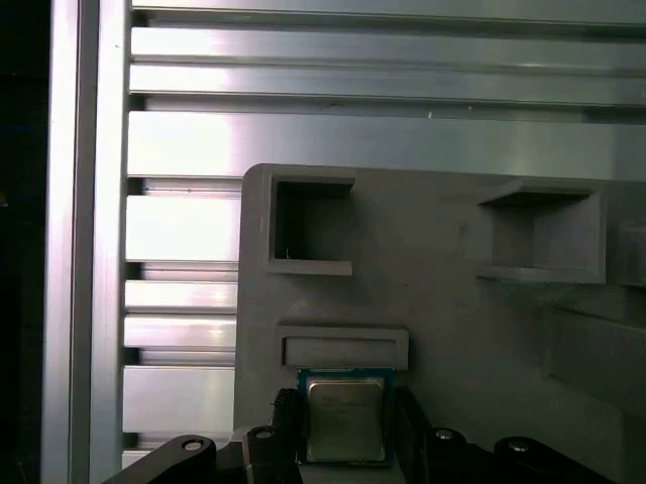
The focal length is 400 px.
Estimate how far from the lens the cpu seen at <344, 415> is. Somewhere near 5.7 inches.
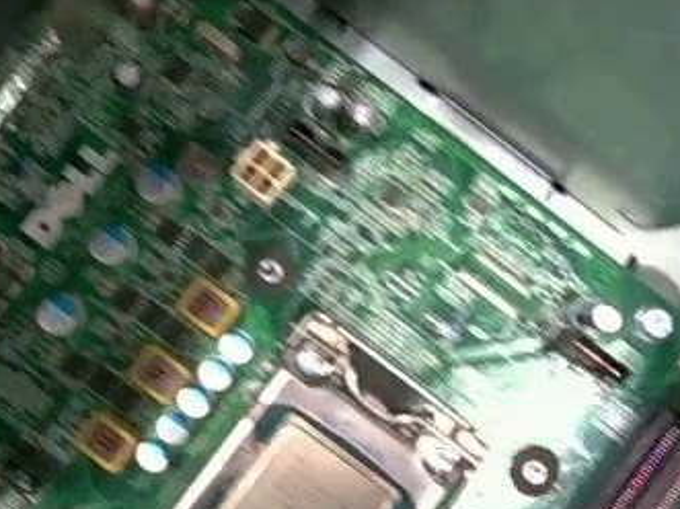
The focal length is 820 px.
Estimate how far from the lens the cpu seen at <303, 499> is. Somewhere near 6.9 inches.
